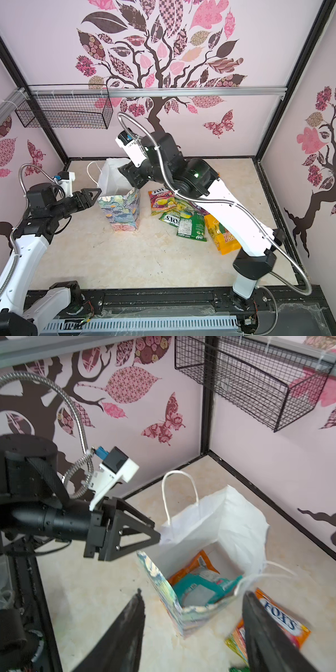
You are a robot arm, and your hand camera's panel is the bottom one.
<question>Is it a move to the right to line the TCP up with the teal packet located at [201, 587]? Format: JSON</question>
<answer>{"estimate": true}</answer>
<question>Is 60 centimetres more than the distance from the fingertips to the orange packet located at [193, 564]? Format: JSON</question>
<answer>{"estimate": true}</answer>
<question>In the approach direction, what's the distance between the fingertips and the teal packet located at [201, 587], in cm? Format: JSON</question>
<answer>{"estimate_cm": 23.1}</answer>
